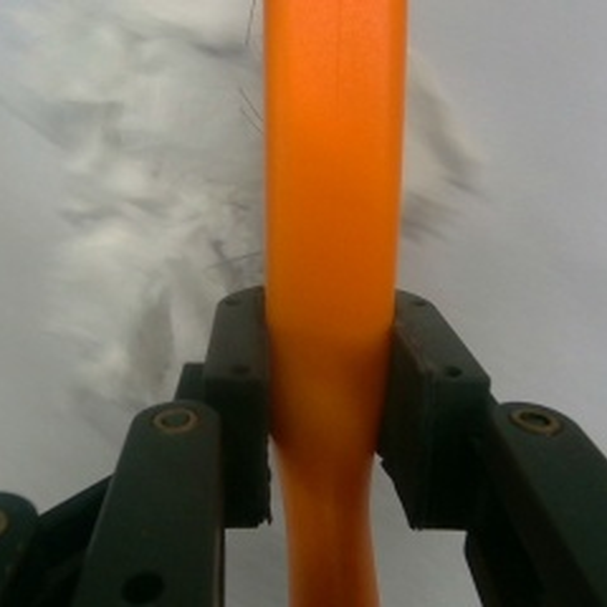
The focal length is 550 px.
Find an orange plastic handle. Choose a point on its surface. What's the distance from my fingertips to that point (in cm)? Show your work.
Where the fingertips would meet: at (315, 335), depth ≈ 11.2 cm
Orange plastic handle: at (335, 39), depth ≈ 7.8 cm
Forward = object depth − fingertip depth = 7.8 − 11.2 = -3.4 cm
Right of the fingertips ≈ 0.0 cm
Down from the fingertips ≈ -4.4 cm
Straight-line distance = √(forward² + right² + down²) = √((-3.4)² + 0.0² + (-4.4)²) = 5.6 cm
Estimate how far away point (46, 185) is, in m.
0.189
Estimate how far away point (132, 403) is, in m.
0.173
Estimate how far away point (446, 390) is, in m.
0.074
